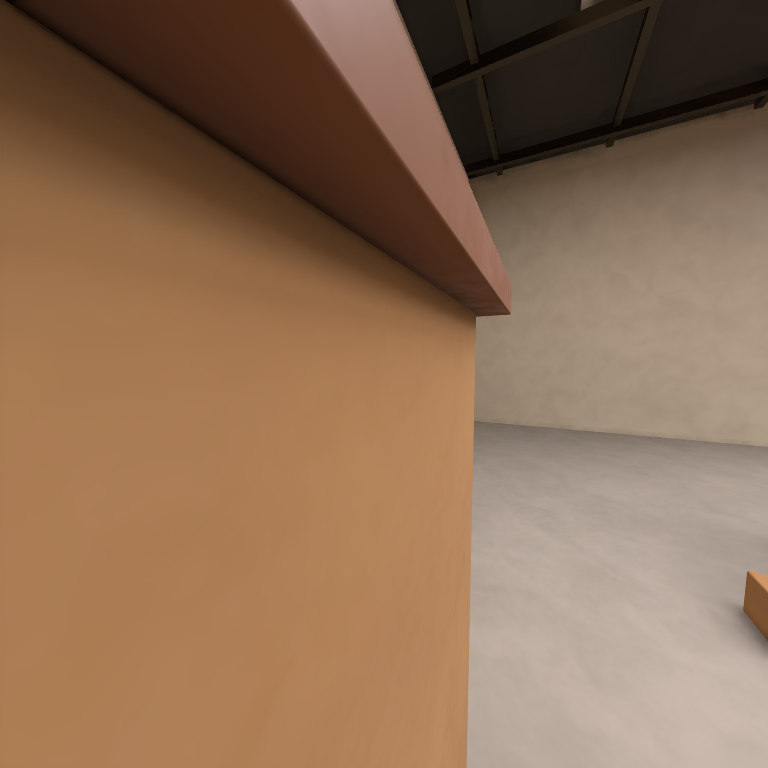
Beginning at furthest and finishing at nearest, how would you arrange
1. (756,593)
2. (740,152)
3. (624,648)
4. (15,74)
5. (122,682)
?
1. (740,152)
2. (756,593)
3. (624,648)
4. (122,682)
5. (15,74)

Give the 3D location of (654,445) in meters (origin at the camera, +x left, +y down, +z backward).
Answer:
(-3.588, 0.816, -4.055)

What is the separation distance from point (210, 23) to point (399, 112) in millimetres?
67

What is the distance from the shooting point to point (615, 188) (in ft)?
14.678

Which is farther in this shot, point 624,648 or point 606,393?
point 606,393

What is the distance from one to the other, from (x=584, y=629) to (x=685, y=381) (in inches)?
181.71

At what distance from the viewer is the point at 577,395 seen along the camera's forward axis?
489.2cm

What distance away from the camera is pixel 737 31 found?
9.690 feet

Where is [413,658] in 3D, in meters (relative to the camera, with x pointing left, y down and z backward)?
(-0.029, 0.265, -0.296)

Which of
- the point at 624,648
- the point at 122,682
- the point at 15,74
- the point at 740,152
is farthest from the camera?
the point at 740,152

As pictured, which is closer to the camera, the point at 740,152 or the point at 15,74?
the point at 15,74

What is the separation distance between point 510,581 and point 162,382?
198.0cm

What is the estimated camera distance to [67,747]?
75 mm

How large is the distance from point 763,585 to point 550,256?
4.752 m

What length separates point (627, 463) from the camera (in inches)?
132.95

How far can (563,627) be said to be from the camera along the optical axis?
1.334m

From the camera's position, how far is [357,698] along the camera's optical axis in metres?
0.201

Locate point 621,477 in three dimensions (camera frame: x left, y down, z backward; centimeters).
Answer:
(-232.0, 91.3, -298.7)

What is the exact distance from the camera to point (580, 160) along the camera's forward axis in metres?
4.637

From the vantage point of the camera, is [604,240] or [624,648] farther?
[604,240]

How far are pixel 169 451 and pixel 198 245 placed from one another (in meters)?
0.066

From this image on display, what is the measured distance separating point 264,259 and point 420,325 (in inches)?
7.02

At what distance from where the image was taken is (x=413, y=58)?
0.123 metres
